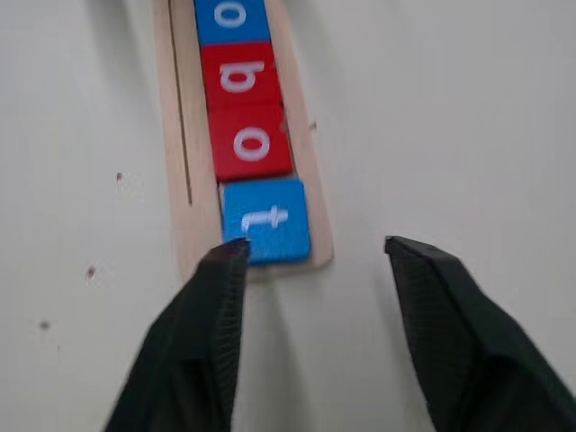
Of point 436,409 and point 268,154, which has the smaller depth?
Point 436,409
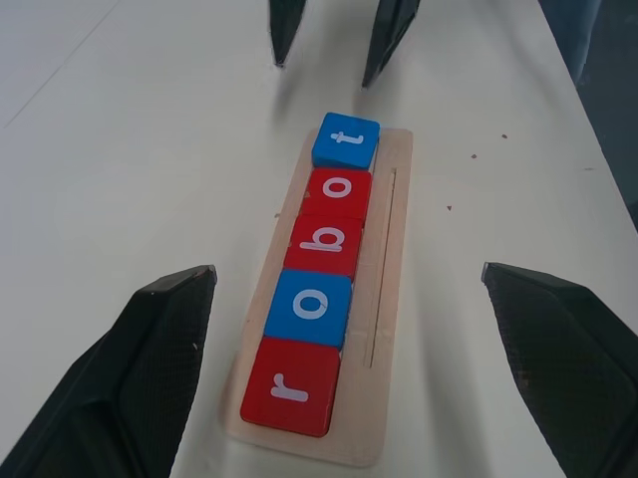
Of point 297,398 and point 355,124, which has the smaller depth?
Point 297,398
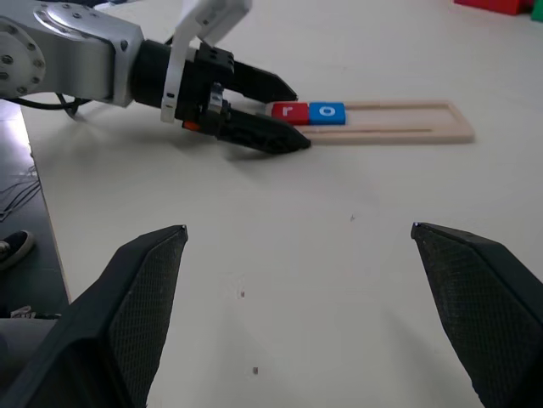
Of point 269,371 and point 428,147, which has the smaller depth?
Point 269,371
